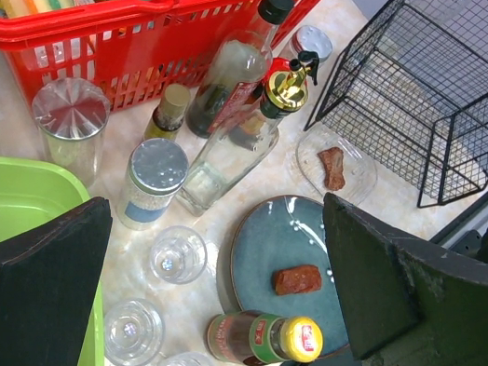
To stop the metal lid near (72, 108) from being pushed sideways into the yellow-capped sauce bottle near (248, 338), which side of the metal lid near (72, 108) should a stopper go on, left or right, as the camera sees it?
A: left
B: right
=> B
Starting above the yellow-capped sauce bottle near (248, 338), does the gripper need to move left in the image to reach the metal lid near (72, 108)?
A: yes
B: no
=> A
